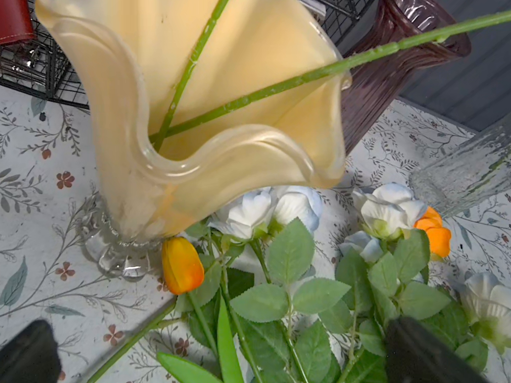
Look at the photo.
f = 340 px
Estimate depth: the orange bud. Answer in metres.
0.288 meters.
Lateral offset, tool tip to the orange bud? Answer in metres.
Left 0.029 meters.
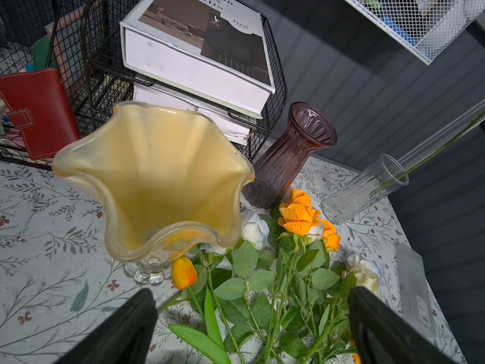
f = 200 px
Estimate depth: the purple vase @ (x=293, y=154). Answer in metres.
0.371 meters.
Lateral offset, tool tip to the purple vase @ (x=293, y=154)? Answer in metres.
Right 0.079 meters.
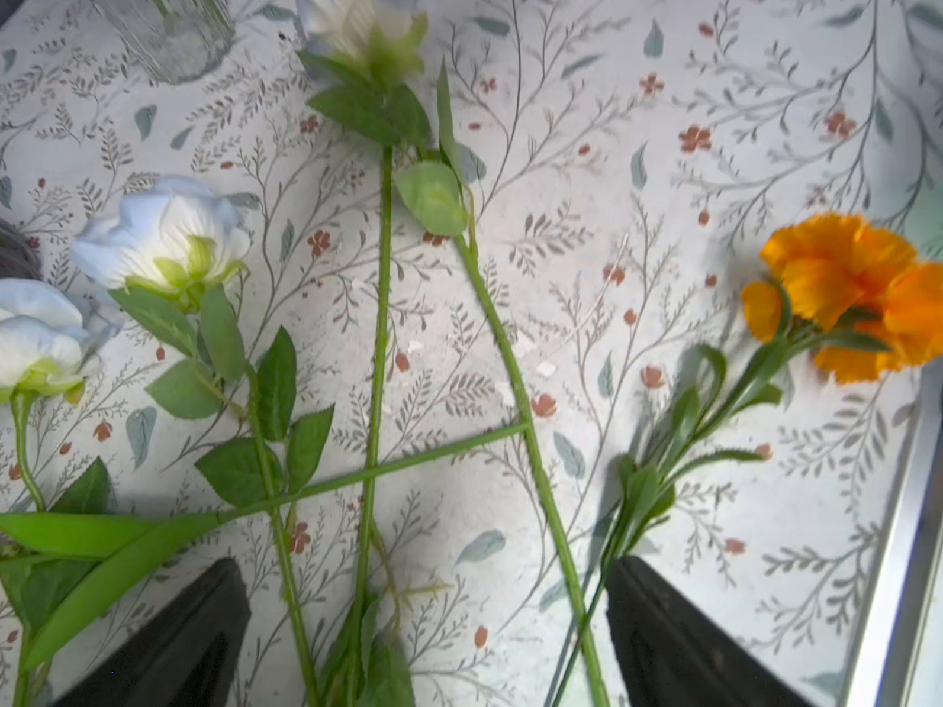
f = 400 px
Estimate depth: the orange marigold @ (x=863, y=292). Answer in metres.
0.166 meters.
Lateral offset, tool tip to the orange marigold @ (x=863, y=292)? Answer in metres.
Right 0.184 meters.
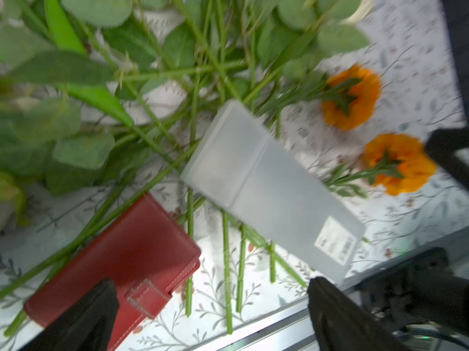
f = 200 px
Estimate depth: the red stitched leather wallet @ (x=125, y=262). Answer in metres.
0.153 meters.
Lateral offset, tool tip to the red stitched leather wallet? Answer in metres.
Left 0.065 meters.
